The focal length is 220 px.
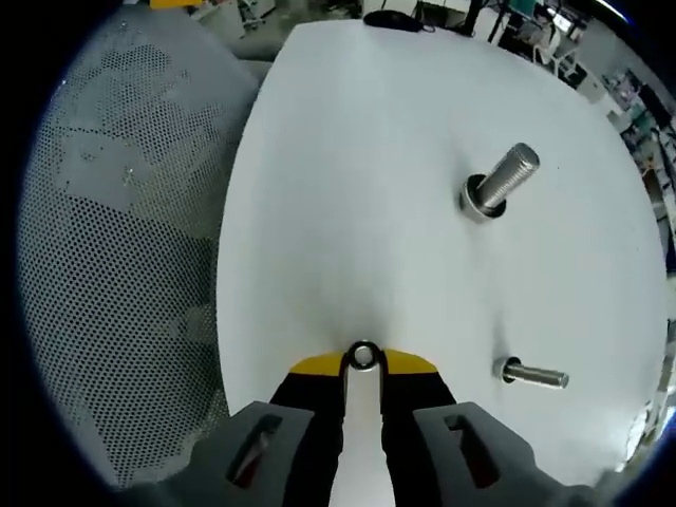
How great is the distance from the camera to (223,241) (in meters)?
0.141

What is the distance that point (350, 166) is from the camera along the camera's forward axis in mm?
157

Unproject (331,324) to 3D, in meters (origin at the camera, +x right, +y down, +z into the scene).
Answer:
(-0.014, 0.043, 0.128)

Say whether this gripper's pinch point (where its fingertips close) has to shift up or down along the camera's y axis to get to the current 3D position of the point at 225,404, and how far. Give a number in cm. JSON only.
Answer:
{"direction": "down", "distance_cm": 5.6}

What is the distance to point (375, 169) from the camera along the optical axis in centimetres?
15.7

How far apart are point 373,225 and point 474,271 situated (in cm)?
7.7

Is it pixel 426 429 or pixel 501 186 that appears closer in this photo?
pixel 426 429

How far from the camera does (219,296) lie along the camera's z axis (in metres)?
0.131

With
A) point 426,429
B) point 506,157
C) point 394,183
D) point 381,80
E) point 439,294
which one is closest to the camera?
point 426,429

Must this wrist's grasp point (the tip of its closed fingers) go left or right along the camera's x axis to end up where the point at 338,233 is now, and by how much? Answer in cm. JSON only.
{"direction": "left", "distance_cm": 2.2}

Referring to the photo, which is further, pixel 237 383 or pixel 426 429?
pixel 237 383

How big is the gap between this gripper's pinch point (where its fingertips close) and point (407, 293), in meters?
0.037

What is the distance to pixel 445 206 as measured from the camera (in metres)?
0.150

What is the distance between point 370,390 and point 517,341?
112mm

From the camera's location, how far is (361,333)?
0.127 metres

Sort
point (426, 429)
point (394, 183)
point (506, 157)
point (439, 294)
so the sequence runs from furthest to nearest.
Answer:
point (394, 183)
point (439, 294)
point (506, 157)
point (426, 429)

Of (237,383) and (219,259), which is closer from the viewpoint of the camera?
(237,383)

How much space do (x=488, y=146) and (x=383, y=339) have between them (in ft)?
0.638

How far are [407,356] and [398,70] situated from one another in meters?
0.290

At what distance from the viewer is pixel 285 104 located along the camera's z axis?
0.179 meters

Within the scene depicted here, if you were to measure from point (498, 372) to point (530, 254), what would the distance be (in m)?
0.097

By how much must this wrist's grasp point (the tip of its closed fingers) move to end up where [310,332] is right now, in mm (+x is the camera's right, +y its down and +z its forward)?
(-38, -8, -1)

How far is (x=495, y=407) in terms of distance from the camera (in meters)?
0.110

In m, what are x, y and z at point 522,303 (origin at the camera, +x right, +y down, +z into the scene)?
(0.126, 0.038, 0.131)

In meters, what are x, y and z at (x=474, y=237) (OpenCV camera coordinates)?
(0.086, -0.011, 0.144)

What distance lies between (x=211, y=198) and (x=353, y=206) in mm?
131

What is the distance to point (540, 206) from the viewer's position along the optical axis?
6.05 inches
